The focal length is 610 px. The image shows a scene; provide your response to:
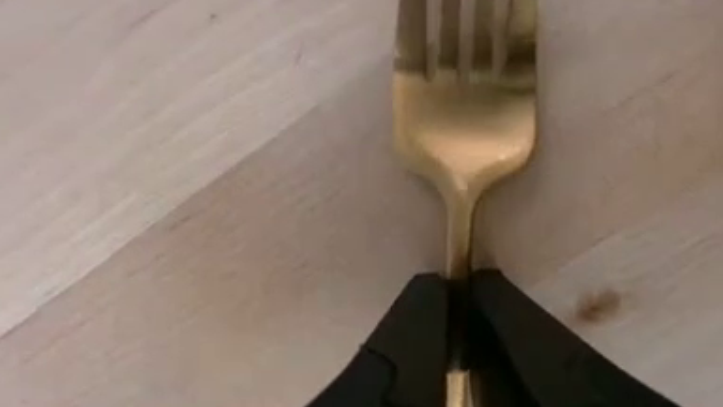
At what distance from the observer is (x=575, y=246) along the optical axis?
10.0cm

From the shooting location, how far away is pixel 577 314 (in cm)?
10.1

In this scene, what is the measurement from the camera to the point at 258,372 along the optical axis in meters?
0.110

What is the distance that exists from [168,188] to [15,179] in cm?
2.7

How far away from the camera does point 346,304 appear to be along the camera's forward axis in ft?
0.349

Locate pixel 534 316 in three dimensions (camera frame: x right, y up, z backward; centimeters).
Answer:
(2.3, -1.5, -8.1)

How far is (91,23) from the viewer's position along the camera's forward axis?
0.104 meters

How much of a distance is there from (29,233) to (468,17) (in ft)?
0.279

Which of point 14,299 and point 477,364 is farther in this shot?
point 14,299

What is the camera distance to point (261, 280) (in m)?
0.108

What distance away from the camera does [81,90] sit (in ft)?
0.349

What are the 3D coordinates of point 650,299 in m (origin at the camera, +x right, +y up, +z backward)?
(0.049, -0.016, -0.100)

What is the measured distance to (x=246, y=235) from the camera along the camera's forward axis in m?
0.107

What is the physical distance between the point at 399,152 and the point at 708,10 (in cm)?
5.4

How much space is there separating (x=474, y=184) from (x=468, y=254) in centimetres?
1.2

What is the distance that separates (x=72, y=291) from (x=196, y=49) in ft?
0.161

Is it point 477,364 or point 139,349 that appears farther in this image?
point 139,349

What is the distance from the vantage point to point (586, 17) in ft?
0.306

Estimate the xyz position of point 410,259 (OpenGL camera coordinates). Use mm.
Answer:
(9, -10, -104)
